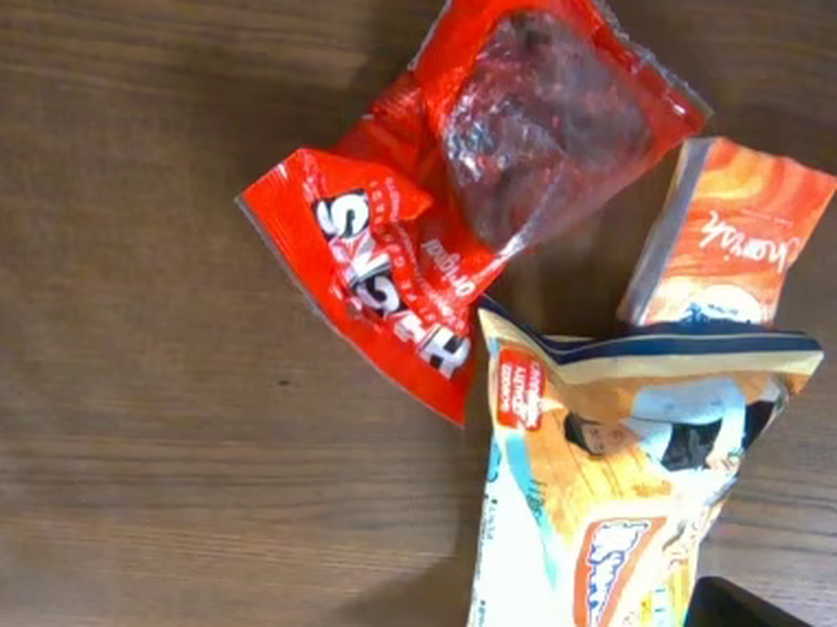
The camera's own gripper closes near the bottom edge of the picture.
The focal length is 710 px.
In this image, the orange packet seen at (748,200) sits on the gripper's right.
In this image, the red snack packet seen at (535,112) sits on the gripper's right.
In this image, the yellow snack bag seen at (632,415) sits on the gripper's right.
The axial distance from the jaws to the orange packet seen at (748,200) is 19 centimetres.
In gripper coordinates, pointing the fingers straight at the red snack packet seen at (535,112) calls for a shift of 7 centimetres right and 4 centimetres up.
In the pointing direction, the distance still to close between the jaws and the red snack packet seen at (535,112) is 19 centimetres.
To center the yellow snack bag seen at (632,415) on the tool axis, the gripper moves 10 centimetres right and 5 centimetres down.
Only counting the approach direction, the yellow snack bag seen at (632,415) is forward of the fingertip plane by 14 centimetres.
